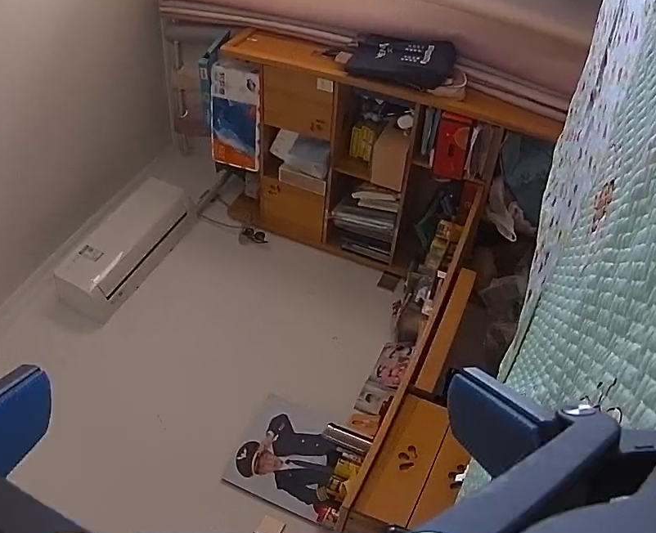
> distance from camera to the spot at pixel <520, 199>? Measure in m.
From where the picture was taken, the spot at pixel <520, 199> is about 2.478 meters away.
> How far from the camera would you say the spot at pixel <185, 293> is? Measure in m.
The z-distance from the camera to the spot at pixel <185, 293> is 2.919 meters.
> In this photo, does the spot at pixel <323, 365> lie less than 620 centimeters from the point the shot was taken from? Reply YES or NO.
YES.
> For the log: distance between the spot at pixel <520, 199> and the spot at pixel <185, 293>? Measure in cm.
Measured point to point, the spot at pixel <520, 199> and the spot at pixel <185, 293> are 159.9 centimeters apart.
